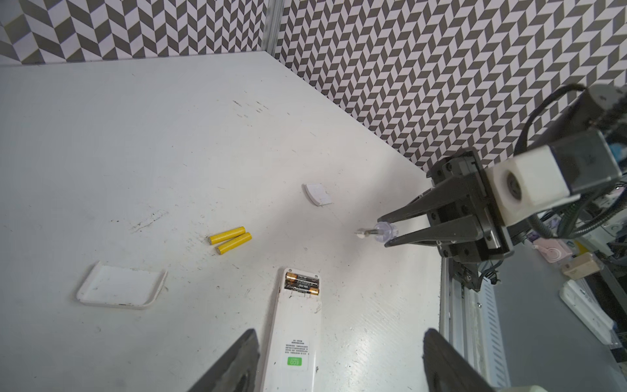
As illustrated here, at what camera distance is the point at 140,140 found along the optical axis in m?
0.320

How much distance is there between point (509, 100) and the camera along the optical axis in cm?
59.5

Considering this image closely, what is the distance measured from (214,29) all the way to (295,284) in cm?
62.2

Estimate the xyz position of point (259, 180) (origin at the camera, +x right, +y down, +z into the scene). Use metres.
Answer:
(-0.132, -0.054, 0.373)

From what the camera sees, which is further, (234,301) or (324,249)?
(324,249)

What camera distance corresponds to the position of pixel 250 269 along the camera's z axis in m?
0.279

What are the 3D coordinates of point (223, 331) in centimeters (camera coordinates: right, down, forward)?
(-12.0, 11.4, 22.9)

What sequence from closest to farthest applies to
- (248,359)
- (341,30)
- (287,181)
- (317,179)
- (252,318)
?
1. (248,359)
2. (252,318)
3. (287,181)
4. (317,179)
5. (341,30)

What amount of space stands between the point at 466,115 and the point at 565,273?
1.842 feet

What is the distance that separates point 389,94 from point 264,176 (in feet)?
1.687

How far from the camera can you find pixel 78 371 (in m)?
0.173

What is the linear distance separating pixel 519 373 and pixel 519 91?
616mm

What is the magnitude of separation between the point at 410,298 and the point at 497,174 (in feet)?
0.815

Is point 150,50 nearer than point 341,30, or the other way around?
point 150,50

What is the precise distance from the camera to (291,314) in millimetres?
255

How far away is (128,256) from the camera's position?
0.232 meters

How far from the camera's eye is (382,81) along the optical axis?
0.679 meters

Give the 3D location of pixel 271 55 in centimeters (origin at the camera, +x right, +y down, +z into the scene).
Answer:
(-22.4, -50.5, 74.7)

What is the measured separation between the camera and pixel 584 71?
1.707ft

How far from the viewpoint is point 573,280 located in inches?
27.28

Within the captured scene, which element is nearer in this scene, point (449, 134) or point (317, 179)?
point (317, 179)

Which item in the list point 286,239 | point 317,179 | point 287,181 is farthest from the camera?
point 317,179

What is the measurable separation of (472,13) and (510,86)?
0.196 meters
